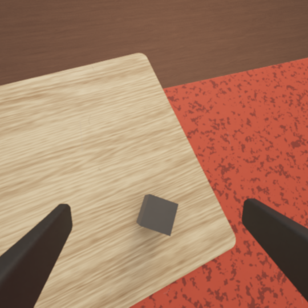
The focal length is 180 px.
How much depth separates the block @ x=157, y=214 from point x=26, y=43 in centimetres? Answer: 101.5
How much depth separates point x=108, y=152 from point x=303, y=65 in centimetres? Answer: 11.0
How much depth separates point x=223, y=118 from point x=7, y=68 in centimetres? Answer: 85.4
How far back from the lens is point x=136, y=294 in centimetres? Answer: 18.1
what is distance of point x=26, y=130 to the camera
In centimetres, please. Answer: 20.0
Taking depth into account, what's the distance between point x=136, y=294 and point x=26, y=43 in centimetres? Answer: 164.4
how far is the block @ x=157, y=214 from point x=7, y=68 in real life
In centimetres, please. Answer: 151.0
